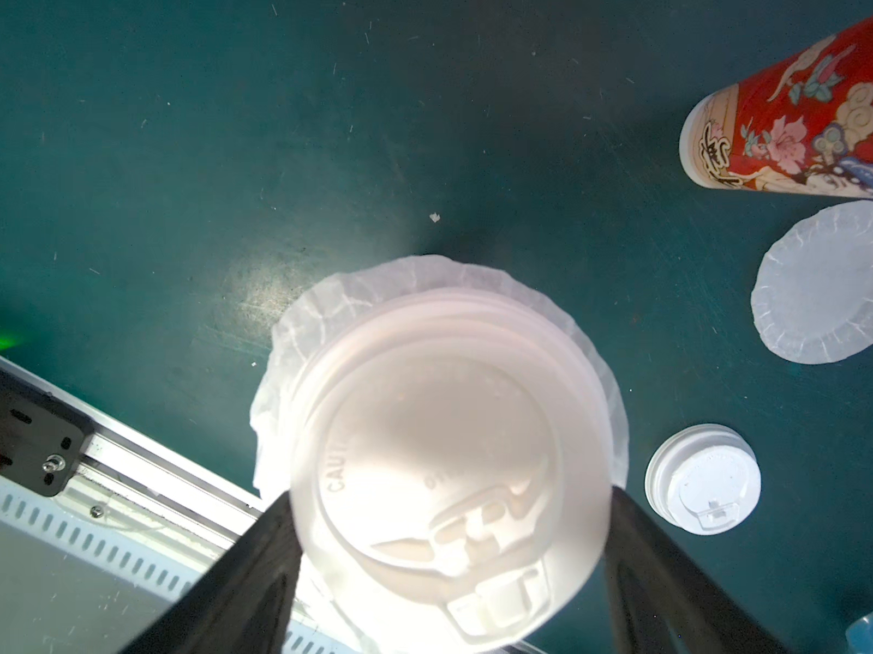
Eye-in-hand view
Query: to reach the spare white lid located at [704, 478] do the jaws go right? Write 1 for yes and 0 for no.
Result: 1
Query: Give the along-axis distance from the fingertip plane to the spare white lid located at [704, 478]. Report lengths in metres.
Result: 0.153m.
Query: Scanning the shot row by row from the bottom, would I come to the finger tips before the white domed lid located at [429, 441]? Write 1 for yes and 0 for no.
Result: 1.
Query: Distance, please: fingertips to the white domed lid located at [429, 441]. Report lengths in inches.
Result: 0.9in.
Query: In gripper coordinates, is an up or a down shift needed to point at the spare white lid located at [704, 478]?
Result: Down.
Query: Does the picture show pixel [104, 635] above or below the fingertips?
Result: Below.
